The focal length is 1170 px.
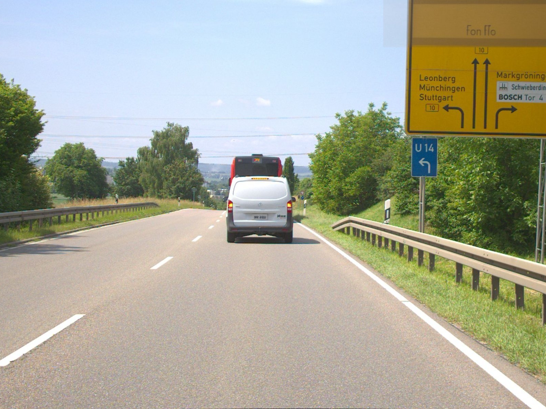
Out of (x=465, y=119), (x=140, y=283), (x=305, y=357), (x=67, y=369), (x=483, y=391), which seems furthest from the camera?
(x=465, y=119)

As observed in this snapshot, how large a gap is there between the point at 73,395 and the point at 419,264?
13.1 metres

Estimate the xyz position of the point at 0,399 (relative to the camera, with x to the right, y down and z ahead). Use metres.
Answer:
(-1.96, 1.39, 8.44)

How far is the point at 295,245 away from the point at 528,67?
301 inches

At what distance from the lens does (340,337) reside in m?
11.9

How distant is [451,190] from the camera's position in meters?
39.9

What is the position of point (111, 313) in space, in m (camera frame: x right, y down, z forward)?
(-1.95, 1.30, 14.11)

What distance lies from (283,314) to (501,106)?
14.1 m

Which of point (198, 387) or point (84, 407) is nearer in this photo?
point (84, 407)

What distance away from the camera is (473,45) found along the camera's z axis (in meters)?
26.6

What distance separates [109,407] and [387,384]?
231cm

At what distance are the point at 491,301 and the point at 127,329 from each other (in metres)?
4.80

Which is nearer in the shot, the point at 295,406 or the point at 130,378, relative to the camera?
the point at 295,406

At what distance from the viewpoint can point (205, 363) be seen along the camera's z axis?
1016cm

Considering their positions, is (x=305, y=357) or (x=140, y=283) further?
(x=140, y=283)

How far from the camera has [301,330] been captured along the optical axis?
1252 centimetres

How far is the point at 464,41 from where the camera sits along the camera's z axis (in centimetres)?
2667

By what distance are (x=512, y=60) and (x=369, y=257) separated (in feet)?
18.8

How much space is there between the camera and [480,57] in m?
26.6

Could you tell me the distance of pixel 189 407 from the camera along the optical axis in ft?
26.6

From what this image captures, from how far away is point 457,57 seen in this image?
2665 cm

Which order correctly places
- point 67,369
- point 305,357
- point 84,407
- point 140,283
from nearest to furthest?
point 84,407, point 67,369, point 305,357, point 140,283

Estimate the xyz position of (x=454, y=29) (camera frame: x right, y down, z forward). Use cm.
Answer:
(415, -397, 2669)
